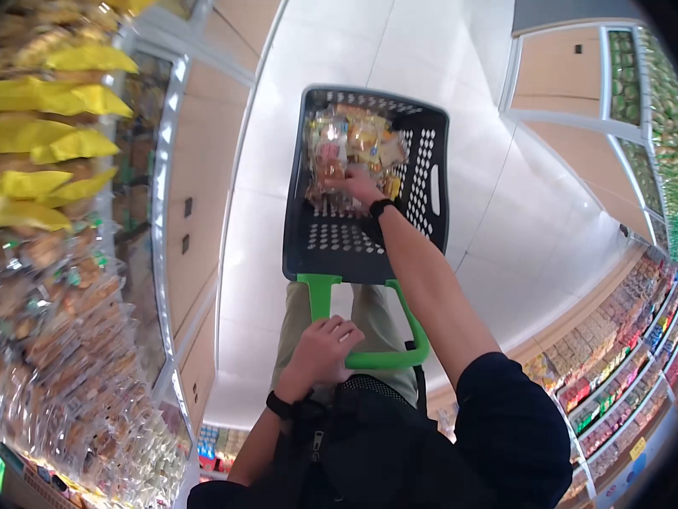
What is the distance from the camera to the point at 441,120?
0.573 meters

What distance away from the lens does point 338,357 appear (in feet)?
1.300

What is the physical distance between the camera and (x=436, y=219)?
0.627 m

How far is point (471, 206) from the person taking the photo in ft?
3.862

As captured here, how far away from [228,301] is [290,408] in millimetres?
1131

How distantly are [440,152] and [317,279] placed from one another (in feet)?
1.457

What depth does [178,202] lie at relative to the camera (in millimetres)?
533

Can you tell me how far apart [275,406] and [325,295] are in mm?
252

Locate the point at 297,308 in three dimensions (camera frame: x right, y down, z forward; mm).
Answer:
(-115, 153, 720)

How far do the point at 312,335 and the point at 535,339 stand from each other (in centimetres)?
199.7

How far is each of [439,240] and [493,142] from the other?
859 millimetres

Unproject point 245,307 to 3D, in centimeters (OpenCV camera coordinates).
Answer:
(-53.6, 30.6, 141.5)

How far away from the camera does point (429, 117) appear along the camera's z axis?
0.640m

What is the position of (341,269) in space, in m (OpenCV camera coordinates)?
(0.007, 0.043, 0.754)

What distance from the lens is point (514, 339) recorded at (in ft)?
5.454

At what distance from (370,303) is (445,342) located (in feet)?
1.431

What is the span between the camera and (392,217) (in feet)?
1.503

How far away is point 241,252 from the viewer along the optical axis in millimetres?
1240
